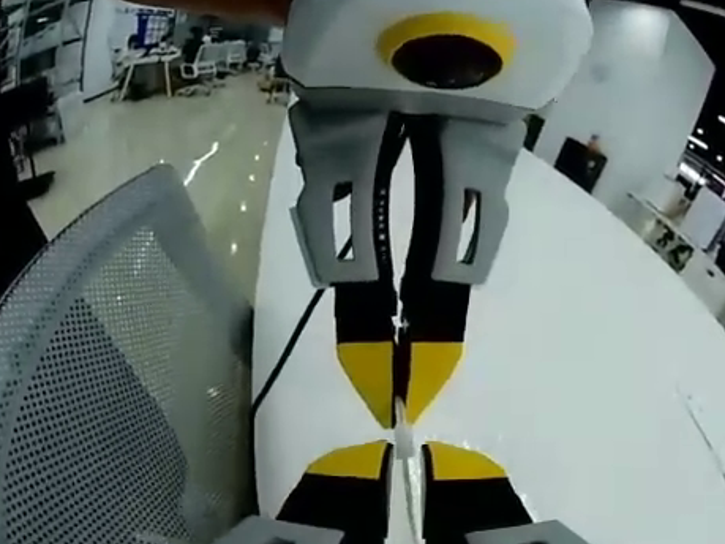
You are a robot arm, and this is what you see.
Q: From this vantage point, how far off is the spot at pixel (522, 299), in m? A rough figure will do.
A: Roughly 0.43 m.
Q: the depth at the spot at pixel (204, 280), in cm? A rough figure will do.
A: Roughly 26 cm.
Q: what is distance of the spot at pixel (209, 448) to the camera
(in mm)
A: Roughly 197 mm.
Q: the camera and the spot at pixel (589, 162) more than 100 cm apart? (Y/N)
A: Y.
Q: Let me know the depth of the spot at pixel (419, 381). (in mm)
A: Roughly 139 mm.
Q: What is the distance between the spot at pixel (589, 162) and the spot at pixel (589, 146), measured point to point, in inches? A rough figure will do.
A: Roughly 6 in.
